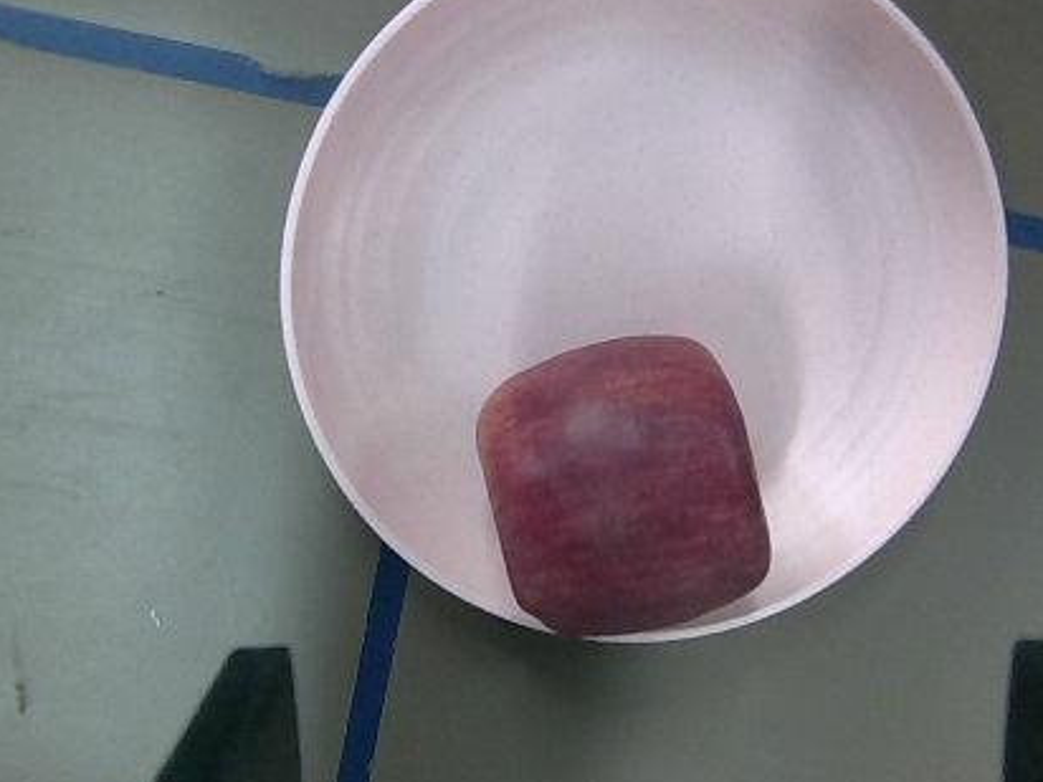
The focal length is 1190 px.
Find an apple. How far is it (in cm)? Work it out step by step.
Pixel: (618, 464)
Endpoints: (589, 344), (655, 625)
Size in pixels = √((655 - 589)² + (625 - 344)²) = 289 px
Physical size ≈ 7.3 cm
Distance = focal length · physical size / size in pixels = 1190 · 7.3 / 289 = 30.1 cm
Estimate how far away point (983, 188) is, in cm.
32.3
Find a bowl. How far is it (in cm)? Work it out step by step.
Pixel: (651, 117)
Endpoints: (282, 275), (1006, 275)
Size in pixels = 1006 - 282 = 724 px
Physical size ≈ 19.7 cm
Distance = focal length · physical size / size in pixels = 1190 · 19.7 / 724 = 32.4 cm
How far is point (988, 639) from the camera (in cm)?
38.4
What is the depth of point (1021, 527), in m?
0.376
